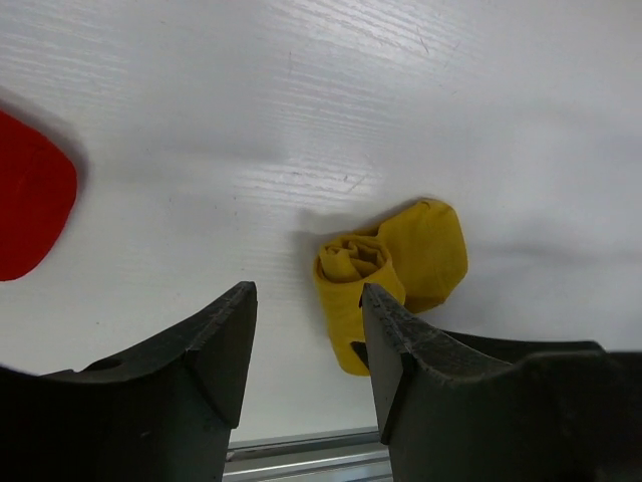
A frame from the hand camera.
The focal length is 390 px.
To widen the gap between the yellow sock at (413, 255) and the red sock at (38, 181) by nudging only the red sock at (38, 181), which side of the red sock at (38, 181) do you touch, left or right, in the camera's view?
(1) right
(2) left
1
Moving the red sock at (38, 181) and the yellow sock at (413, 255) only sideways so that one eclipses the other as seen from the camera, which gets eclipsed, the yellow sock at (413, 255) or the red sock at (38, 181)?
(1) the yellow sock
(2) the red sock
1
If y counts upward from the bottom of the image, does max(y of the yellow sock at (413, 255), y of the red sock at (38, 181)) equal the y of the yellow sock at (413, 255)?
(1) no
(2) yes
1
Counting objects from the left edge of the photo, would the yellow sock at (413, 255) be counted before the red sock at (38, 181)?
(1) no
(2) yes
1
